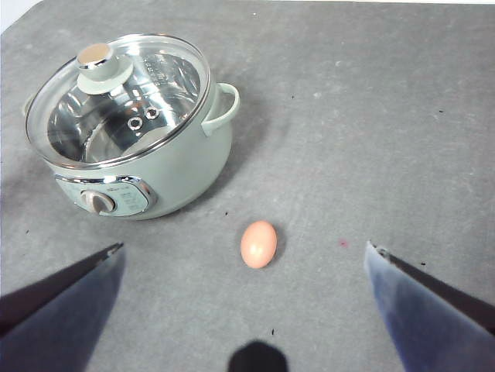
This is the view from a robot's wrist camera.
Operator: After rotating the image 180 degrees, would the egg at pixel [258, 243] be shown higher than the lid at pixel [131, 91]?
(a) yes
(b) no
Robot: a
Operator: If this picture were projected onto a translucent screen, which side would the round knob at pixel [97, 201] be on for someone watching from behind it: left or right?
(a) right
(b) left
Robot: a
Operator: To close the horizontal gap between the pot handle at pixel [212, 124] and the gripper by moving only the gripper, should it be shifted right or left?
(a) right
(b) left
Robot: b
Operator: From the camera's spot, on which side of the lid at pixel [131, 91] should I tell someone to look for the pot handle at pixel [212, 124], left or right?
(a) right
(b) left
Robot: a
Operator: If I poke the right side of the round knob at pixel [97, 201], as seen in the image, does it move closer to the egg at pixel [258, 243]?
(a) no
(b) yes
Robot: a
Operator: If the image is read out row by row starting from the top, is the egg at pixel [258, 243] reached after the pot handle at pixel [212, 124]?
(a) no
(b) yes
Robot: b
